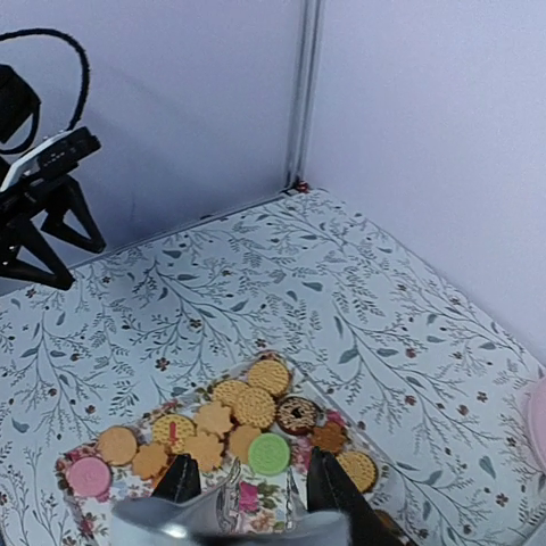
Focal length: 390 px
Operator: In the wrist image, what vertical offset does the floral tray at (262, 514) have from the end effector's pointing axis?
A. up: 26.3 cm B. down: 26.3 cm
Robot: B
Operator: Is the floral tray at (262, 514) left or right of the gripper, and by how much?
Robot: right: 1.2 cm
Operator: How much approach distance remains between the fingertips and the floral tray at (262, 514)?
A. 7.9 cm B. 13.0 cm
Robot: B
Operator: What's the distance between the gripper's fingertips and the pink cookie at (90, 477)?
A. 32.7 cm B. 21.3 cm C. 50.3 cm D. 13.8 cm
Robot: A
